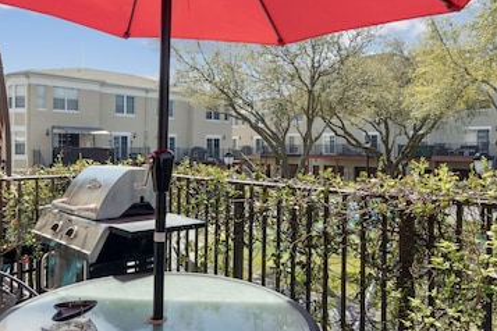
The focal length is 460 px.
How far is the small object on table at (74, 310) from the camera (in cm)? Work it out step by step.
Opposite edges: (54, 312), (96, 305)
Physical span ~ 17.0 cm
Apparent span = sqrt((96 - 54)**2 + (312 - 305)**2) = 43 px
Depth = focal length * physical span / apparent span = 460 * 17.0 / 43 = 181.9 cm
